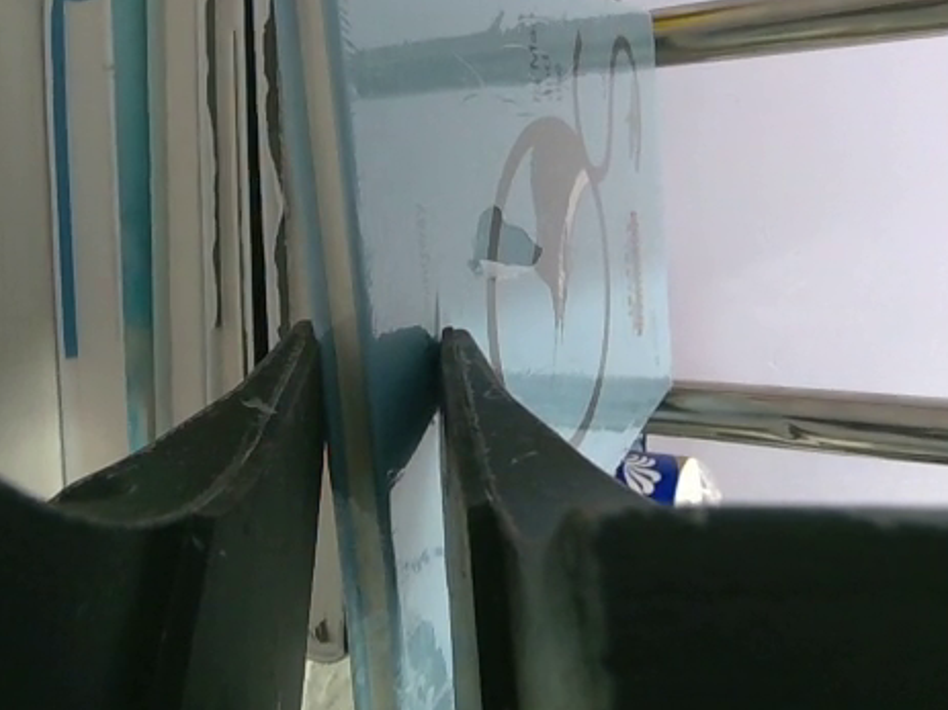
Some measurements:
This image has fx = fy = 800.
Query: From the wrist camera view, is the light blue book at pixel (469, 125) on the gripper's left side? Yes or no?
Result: no
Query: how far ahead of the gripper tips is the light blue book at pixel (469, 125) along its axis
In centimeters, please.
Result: 4.7 centimeters
